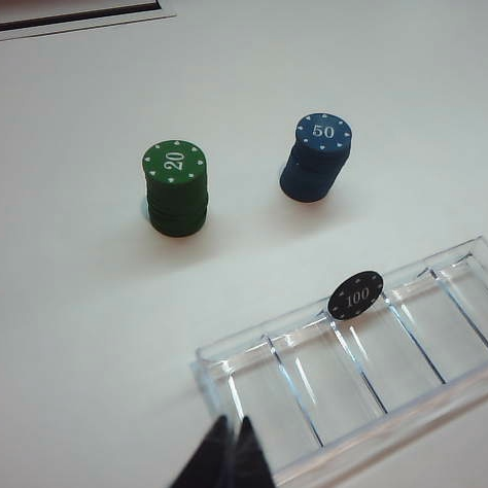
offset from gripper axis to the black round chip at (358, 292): 6 cm to the right, 8 cm down
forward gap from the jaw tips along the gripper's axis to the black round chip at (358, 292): 17 cm
